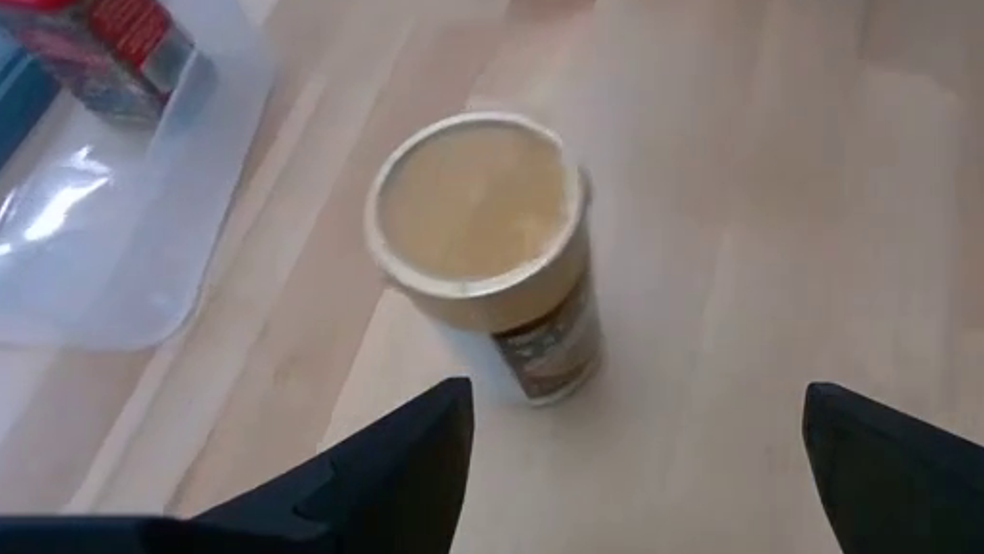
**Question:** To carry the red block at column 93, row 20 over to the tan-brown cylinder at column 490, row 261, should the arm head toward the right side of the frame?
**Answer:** yes

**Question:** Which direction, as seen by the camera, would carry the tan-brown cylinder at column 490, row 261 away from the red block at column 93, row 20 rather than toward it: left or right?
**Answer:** right

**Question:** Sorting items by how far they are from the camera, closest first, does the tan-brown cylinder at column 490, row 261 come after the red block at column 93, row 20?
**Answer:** no

